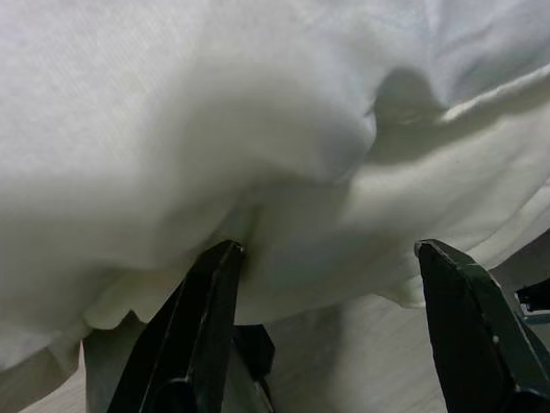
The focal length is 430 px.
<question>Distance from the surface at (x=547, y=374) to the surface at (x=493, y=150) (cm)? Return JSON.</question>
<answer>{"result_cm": 6.3}</answer>
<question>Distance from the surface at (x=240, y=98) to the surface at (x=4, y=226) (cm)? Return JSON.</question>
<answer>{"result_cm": 4.1}</answer>
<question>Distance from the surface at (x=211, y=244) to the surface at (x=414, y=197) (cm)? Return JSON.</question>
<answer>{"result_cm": 5.3}</answer>
